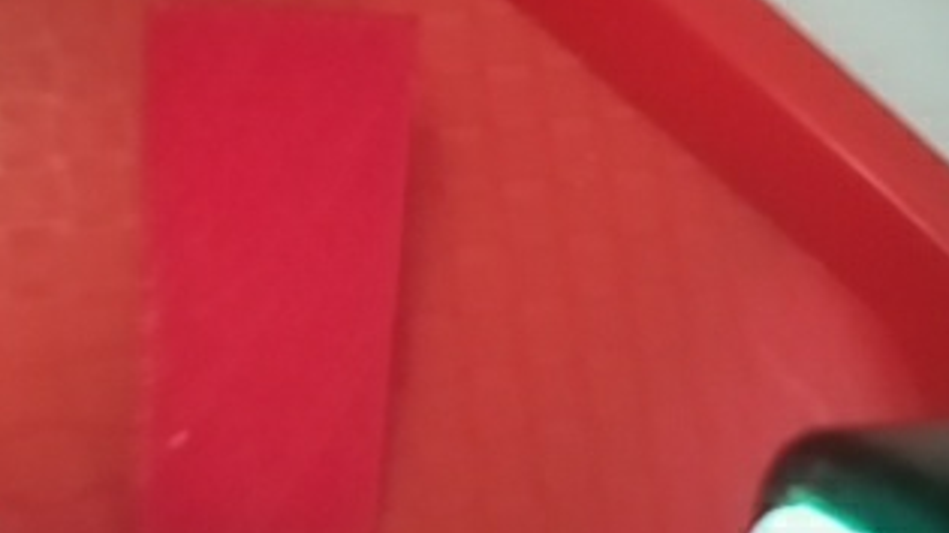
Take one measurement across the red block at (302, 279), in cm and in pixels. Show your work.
Physical size ≈ 3.1 cm
Endpoints: (146, 277), (399, 281)
Size in the image = √((399 - 146)² + (281 - 277)²) = 253 px
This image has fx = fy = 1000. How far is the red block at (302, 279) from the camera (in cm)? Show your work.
Depth = focal length × physical size / size in the image = 1000 × 3.1 / 253 = 12.3 cm
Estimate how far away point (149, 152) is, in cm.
12.0
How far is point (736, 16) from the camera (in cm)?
12.6
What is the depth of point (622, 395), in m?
0.135
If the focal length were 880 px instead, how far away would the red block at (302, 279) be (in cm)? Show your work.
Depth = focal length × physical size / size in the image = 880 × 3.1 / 253 = 10.8 cm
